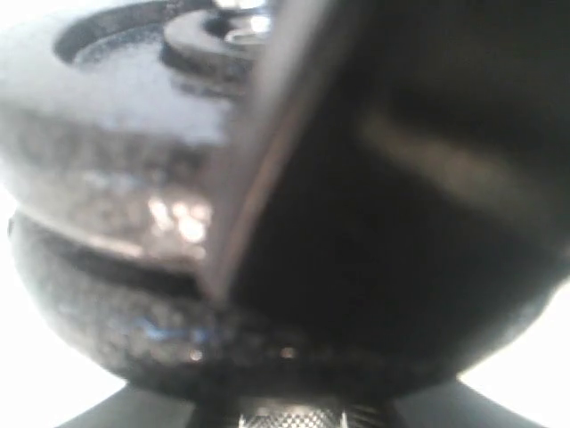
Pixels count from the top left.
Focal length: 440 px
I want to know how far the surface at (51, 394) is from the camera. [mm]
167
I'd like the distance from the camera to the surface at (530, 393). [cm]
21
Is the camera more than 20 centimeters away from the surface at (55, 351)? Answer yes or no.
no
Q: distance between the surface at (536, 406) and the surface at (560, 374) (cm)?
2
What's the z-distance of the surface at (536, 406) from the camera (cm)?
21
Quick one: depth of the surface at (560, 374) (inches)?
8
